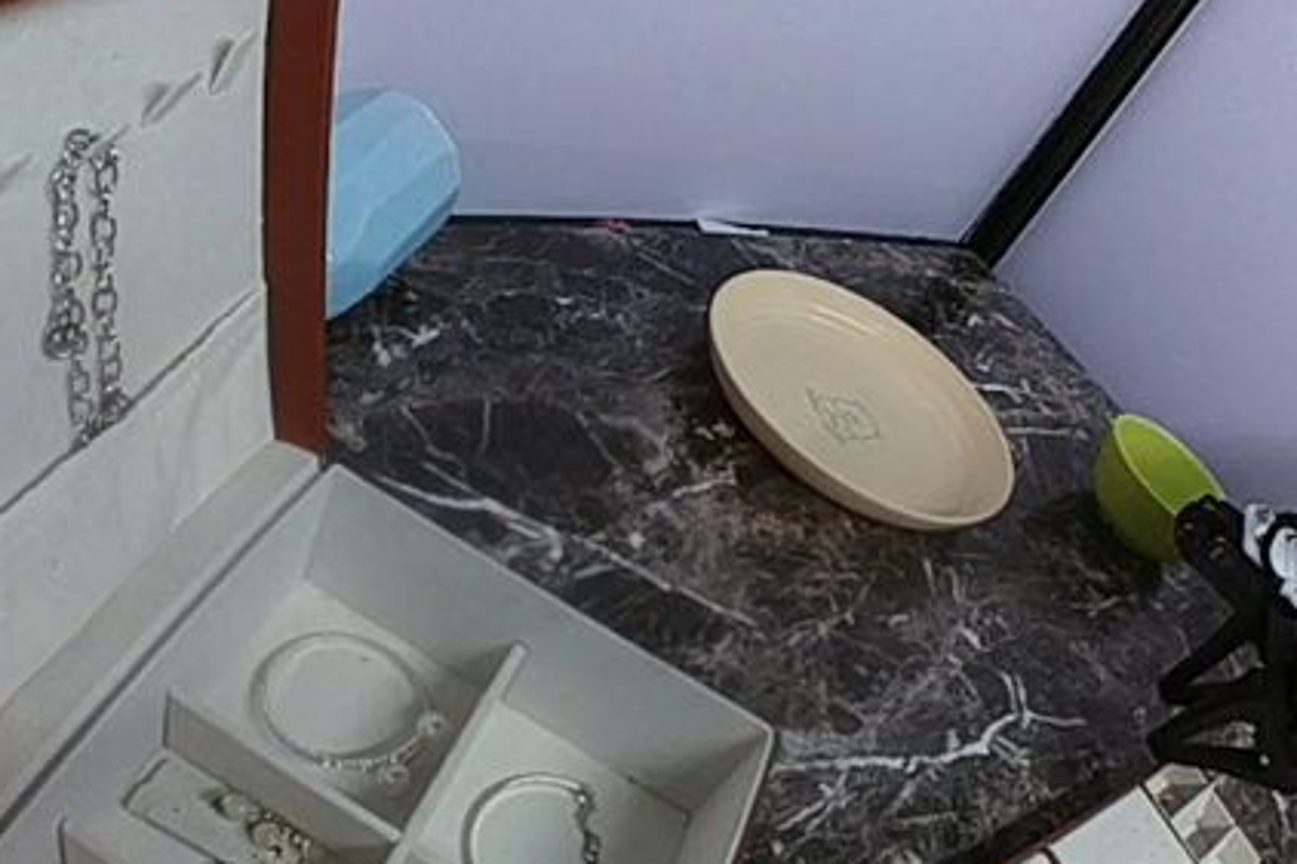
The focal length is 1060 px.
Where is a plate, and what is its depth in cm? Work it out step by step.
Position in the image: (855, 401)
Opposite edges: (714, 297), (996, 509)
Size in the image = √((996 - 714)² + (509 - 297)²) = 353 px
Physical size ≈ 19.5 cm
Depth = focal length × physical size / size in the image = 1060 × 19.5 / 353 = 58.6 cm
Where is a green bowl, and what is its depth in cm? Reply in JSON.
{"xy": [1135, 462], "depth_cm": 69.7}
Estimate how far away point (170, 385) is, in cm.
24.4
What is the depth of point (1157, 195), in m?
0.850
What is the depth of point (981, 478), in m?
0.596
